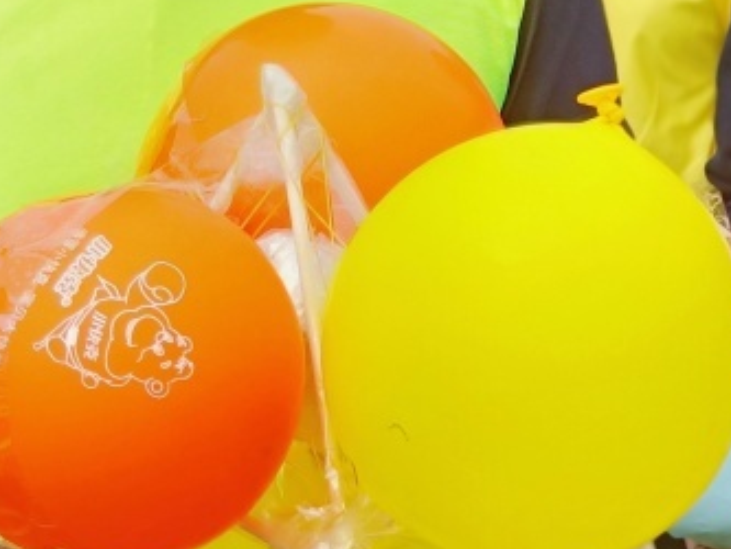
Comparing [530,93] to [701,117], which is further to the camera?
[701,117]

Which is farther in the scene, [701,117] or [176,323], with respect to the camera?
[701,117]

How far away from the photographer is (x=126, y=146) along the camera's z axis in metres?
1.52

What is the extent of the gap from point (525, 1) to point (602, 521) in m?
0.52

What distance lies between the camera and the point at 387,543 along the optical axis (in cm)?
128

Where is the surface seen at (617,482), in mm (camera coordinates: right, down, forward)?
(130, 107, 1182)

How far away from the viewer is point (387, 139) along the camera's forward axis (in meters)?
1.34

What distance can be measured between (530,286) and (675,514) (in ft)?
0.57

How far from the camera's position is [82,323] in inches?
44.6

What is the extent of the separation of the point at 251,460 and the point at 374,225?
14 cm

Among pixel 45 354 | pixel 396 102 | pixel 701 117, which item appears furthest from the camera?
pixel 701 117

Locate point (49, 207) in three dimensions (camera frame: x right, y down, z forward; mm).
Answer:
(-164, -35, 1204)

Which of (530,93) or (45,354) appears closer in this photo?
(45,354)

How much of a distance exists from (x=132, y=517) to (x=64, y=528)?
0.03m

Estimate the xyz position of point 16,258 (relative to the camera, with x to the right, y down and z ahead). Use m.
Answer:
(-0.17, -0.01, 1.16)

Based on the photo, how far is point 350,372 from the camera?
47.1 inches

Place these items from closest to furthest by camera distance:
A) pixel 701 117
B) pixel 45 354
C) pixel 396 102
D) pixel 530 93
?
1. pixel 45 354
2. pixel 396 102
3. pixel 530 93
4. pixel 701 117

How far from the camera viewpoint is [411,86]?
1350mm

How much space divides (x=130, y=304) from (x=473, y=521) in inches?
8.3

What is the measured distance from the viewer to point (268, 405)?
117 centimetres

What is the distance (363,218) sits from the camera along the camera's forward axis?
1323 mm

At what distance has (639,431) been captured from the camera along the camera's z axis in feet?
3.85

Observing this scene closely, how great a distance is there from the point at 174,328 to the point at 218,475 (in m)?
0.08
